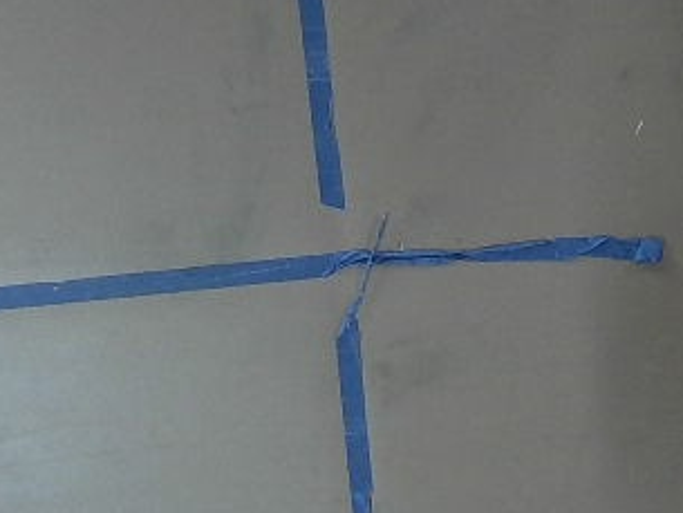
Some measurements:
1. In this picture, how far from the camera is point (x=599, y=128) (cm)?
approximately 42.4 centimetres
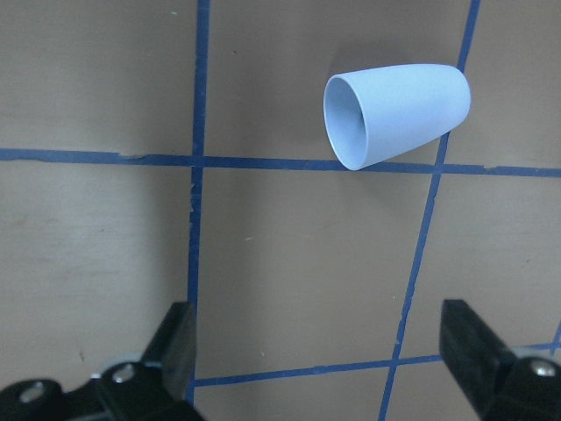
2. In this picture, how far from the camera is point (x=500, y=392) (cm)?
approximately 8.2 centimetres
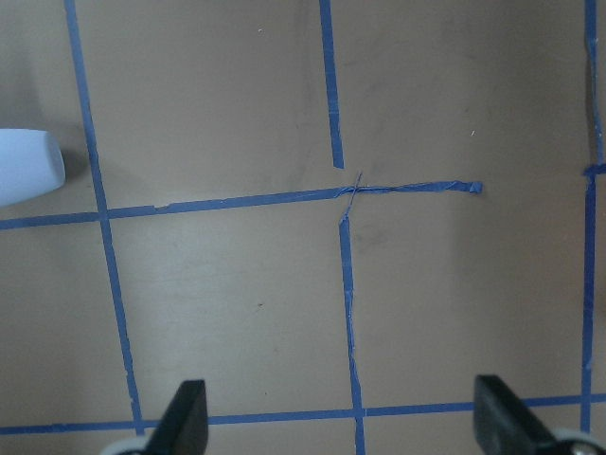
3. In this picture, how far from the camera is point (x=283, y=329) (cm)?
approximately 45.6 centimetres
